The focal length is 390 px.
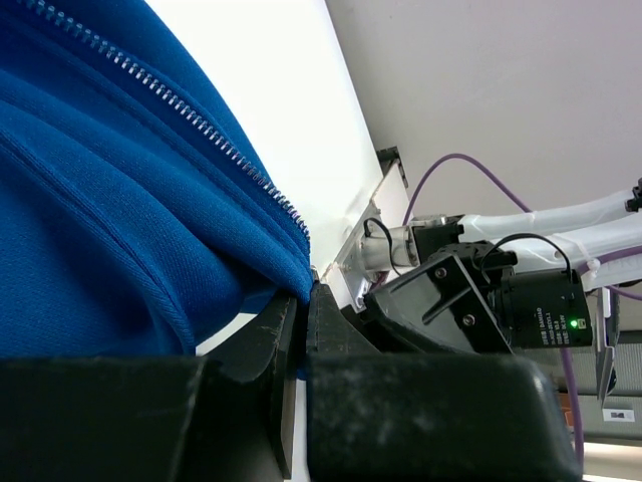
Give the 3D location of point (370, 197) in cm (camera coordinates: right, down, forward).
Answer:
(8.3, -8.0, 71.2)

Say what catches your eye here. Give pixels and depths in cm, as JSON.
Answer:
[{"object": "zipper teeth", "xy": [201, 126], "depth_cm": 12.6}]

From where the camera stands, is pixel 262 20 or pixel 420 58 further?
pixel 420 58

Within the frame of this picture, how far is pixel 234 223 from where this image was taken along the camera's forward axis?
0.122m

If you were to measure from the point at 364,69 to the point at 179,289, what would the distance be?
755 mm

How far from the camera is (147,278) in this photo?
11.0cm

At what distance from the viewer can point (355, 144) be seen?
0.692m

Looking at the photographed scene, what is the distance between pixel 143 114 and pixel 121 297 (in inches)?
2.27

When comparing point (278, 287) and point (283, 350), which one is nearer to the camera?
point (283, 350)

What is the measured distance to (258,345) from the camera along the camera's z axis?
0.086m

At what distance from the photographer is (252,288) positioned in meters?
0.133

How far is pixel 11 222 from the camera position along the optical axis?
0.350 ft

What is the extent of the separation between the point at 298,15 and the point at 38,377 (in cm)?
64.7

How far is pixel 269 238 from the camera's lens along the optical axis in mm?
126

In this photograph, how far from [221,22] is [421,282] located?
14.43 inches

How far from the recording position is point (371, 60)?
760 mm

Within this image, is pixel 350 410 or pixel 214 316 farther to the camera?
pixel 214 316

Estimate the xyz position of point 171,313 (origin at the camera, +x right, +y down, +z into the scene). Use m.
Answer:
(-0.044, 0.021, 0.111)
